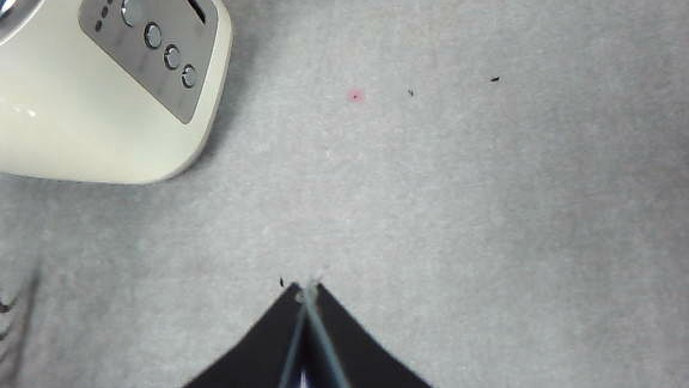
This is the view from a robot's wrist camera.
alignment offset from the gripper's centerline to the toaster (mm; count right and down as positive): (-103, -52)
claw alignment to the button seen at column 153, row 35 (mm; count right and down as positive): (-84, -45)
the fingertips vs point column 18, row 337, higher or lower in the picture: higher
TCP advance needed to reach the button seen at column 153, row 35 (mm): 178
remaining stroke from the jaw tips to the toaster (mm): 131
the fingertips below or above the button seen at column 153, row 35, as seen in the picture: below
